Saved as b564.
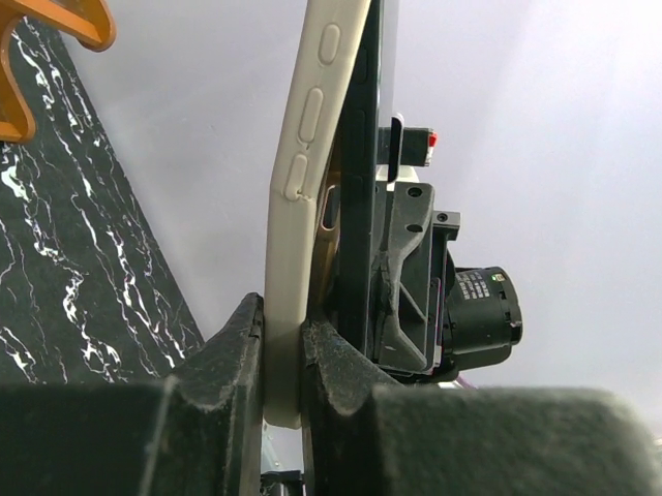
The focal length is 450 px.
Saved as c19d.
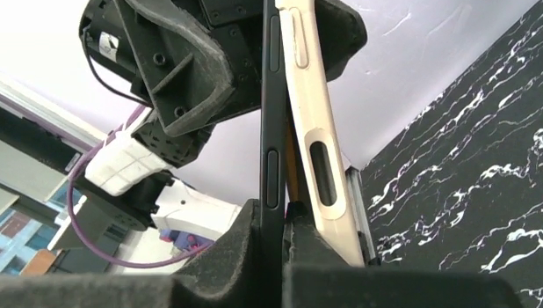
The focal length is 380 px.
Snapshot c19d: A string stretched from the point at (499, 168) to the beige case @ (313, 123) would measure forty-six centimetres.
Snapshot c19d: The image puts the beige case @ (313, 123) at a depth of eleven centimetres.
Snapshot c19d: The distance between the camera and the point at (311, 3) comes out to eleven centimetres.
